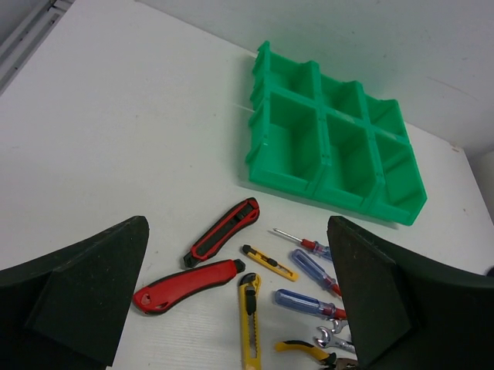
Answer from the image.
**Looking at the image, is the red utility knife at (162, 294) situated on the gripper's left or right? Tell me briefly.**
Hmm, left.

**from the fingertips, is the yellow box cutter at (259, 257) under 74 centimeters away**
Yes

**how far do I still have to push forward to be even with the red utility knife at (162, 294)
Tell me briefly.**
That'd be 4.8 centimeters.

